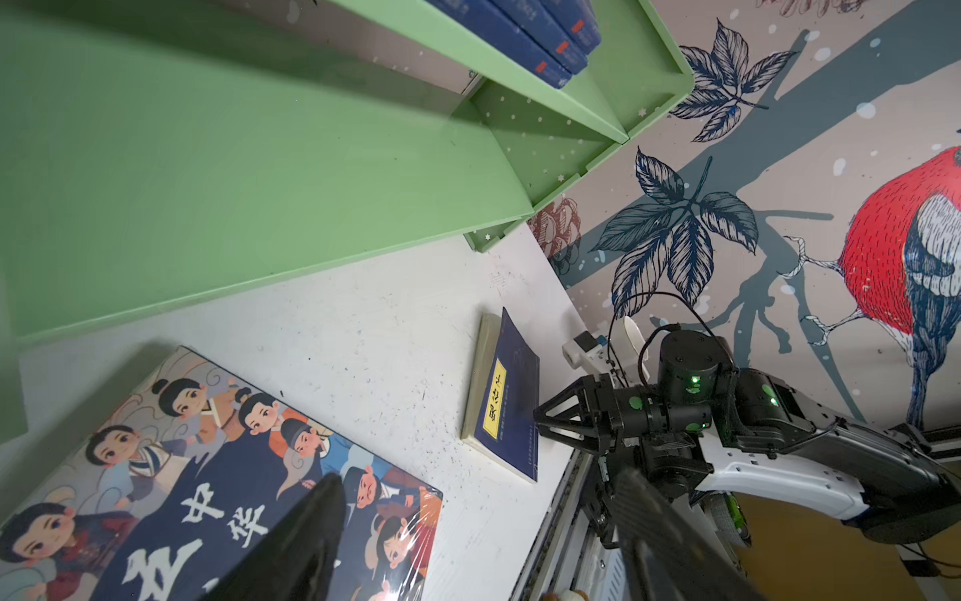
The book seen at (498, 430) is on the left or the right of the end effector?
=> Right.
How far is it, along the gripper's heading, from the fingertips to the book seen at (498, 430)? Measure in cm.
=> 23.7 centimeters.
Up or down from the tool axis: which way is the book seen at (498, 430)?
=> Down.
